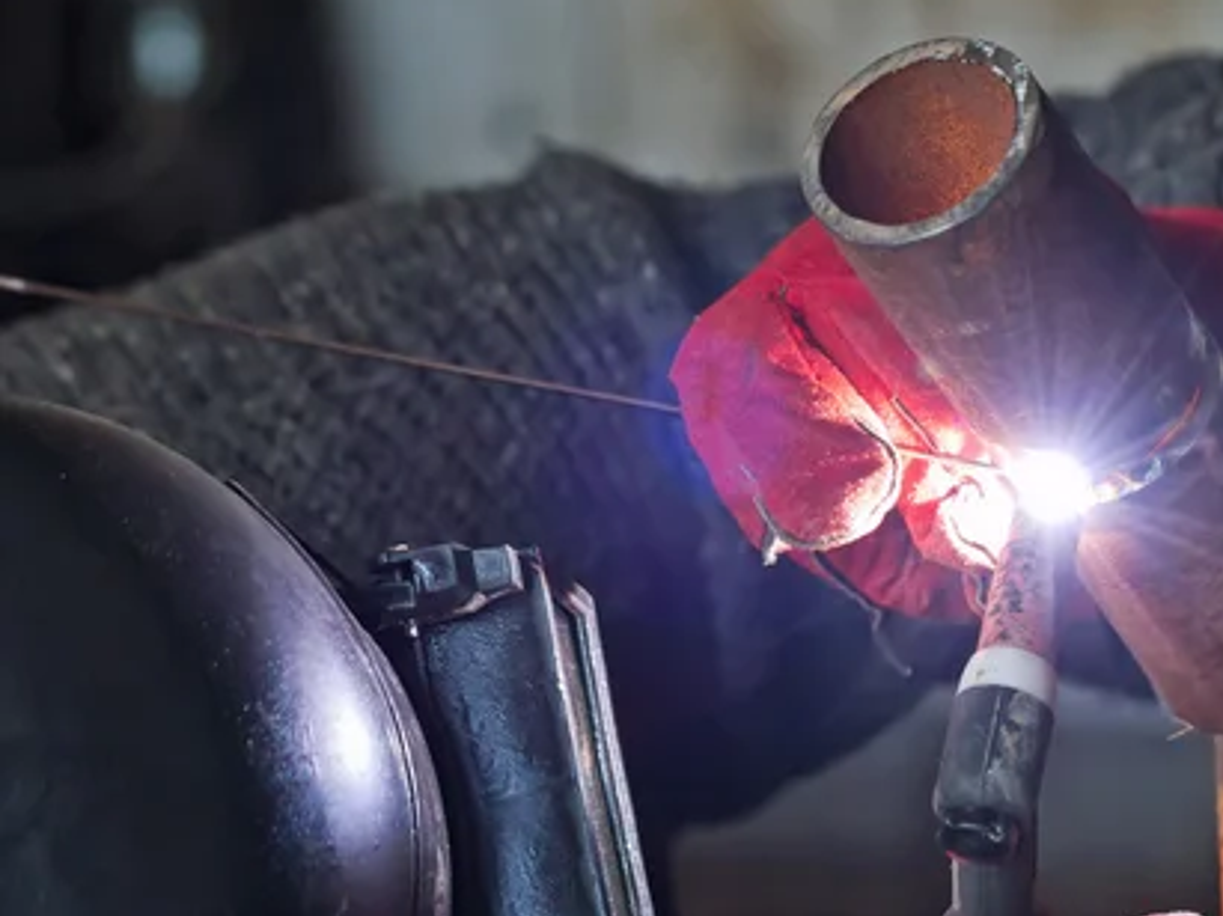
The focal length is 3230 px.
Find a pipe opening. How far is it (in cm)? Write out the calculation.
Position in the image: (917, 141)
Edge pixels: (828, 194), (1010, 87)
Apparent size = √((1010 - 828)² + (194 - 87)²) = 211 px
Physical size ≈ 5.4 cm
Depth = focal length · physical size / apparent size = 3230 · 5.4 / 211 = 82.7 cm
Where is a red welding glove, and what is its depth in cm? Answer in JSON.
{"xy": [938, 524], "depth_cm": 95.3}
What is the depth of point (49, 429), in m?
0.963
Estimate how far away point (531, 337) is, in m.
1.328
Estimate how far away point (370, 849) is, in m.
0.930
